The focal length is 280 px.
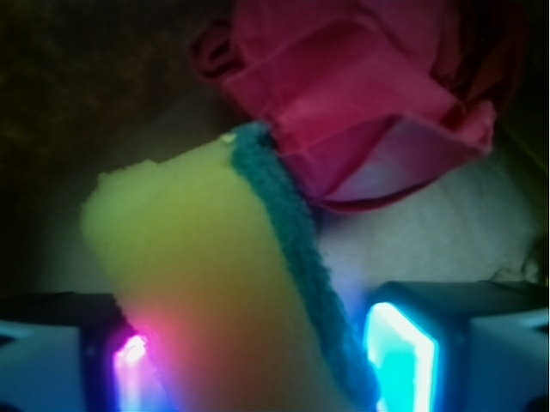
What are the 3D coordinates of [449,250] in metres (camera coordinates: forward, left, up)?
(0.071, -0.048, -0.010)

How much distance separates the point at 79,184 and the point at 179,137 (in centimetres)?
3.2

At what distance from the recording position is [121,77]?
0.217 ft

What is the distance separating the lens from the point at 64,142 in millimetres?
71

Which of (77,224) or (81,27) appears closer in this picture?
(81,27)

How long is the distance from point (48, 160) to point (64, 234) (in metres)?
0.02

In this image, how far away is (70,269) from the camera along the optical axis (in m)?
0.08

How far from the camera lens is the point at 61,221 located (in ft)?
0.26

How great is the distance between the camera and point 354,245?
0.07 m

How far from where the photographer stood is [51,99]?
0.210 feet

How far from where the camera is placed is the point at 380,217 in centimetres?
7.2

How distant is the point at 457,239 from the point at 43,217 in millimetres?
114

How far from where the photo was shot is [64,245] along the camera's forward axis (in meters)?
0.08

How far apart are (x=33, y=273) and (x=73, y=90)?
2.13 inches

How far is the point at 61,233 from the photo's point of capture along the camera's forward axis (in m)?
0.08

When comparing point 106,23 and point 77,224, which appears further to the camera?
point 77,224

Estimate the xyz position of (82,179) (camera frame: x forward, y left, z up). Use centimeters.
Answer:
(7.7, 5.0, 0.9)

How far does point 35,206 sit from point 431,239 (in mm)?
108

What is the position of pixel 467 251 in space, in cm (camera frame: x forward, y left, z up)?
(7.1, -5.4, -1.1)

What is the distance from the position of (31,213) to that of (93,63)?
0.05 meters
